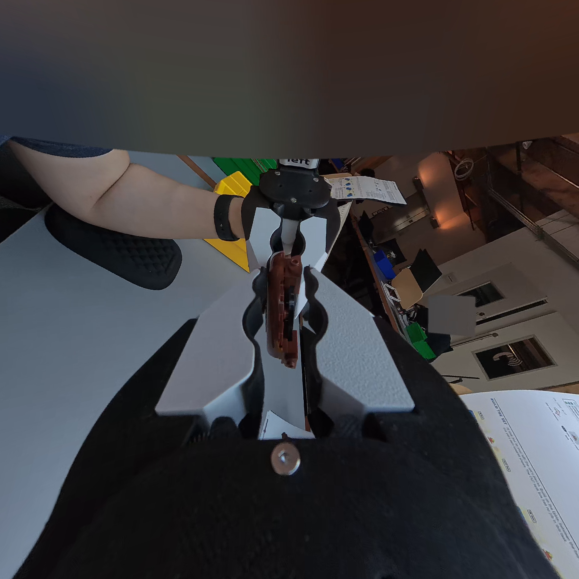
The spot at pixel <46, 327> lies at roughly 28.1 centimeters from the camera.
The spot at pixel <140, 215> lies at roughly 34.2 centimeters from the camera.
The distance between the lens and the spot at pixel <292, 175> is 25.2 centimeters.
